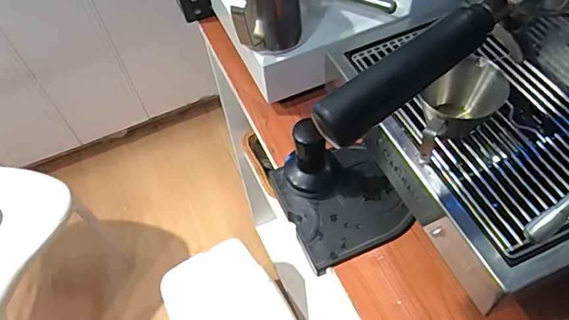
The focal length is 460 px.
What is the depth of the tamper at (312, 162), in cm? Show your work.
Edge pixels: (310, 117), (310, 197)
True size ≈ 8.2 cm
Size in pixels = 197 - 117 = 80 px
Distance = focal length · true size / size in pixels = 460 · 8.2 / 80 = 47.1 cm
